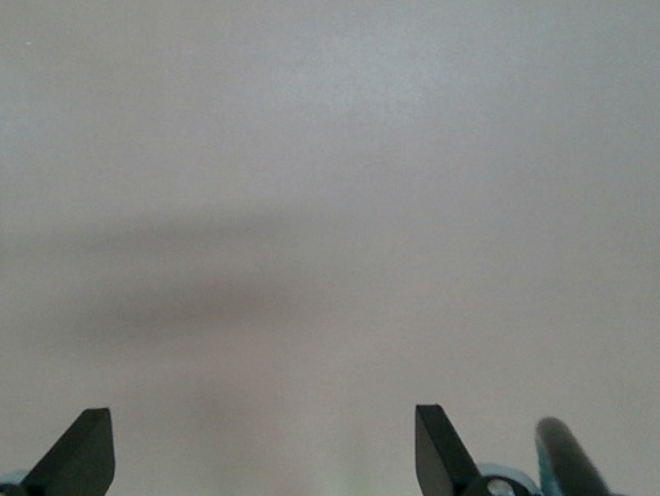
[request] I'd like the distance from the camera to the spot at (535, 73).
[reply] 61.2 centimetres
[request] Is the spot at (543, 443) farther from the camera than the spot at (33, 434)?
[reply] nope
[request] From where this photo was taken, how far away is the spot at (416, 112)?
[reply] 61.3 centimetres
[request] Determine the distance from the spot at (489, 460) to the spot at (47, 424).
[reply] 59.8 centimetres
[request] I want to know how far the spot at (47, 424) is from the camera.
[reply] 67.3 centimetres
[request] How far would I have to move to get from the spot at (33, 434) to the spot at (416, 112) in a straight line?
[reply] 65.3 centimetres
[request] Please tell me the depth of the spot at (489, 460) as seen from the camera.
[reply] 71.7 centimetres
[request] If I'm looking through this camera, how far away is the spot at (150, 464)?
[reply] 69.3 centimetres
